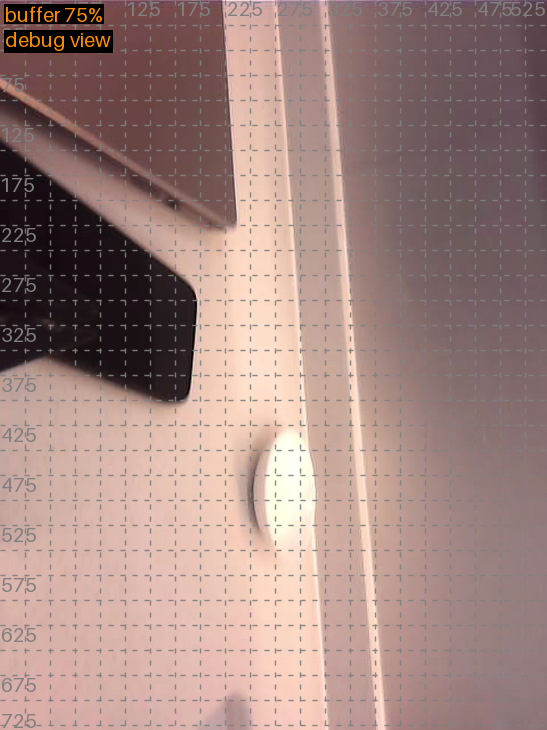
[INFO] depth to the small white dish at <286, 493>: 44.4 centimetres
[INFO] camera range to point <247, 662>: 37.6 centimetres
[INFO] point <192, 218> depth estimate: 35.4 centimetres
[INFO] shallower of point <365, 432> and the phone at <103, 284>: The phone at <103, 284>
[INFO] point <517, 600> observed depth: 45.0 centimetres
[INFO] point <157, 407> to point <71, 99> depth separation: 7.1 centimetres
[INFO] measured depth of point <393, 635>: 49.5 centimetres
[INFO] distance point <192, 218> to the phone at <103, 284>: 11.6 centimetres
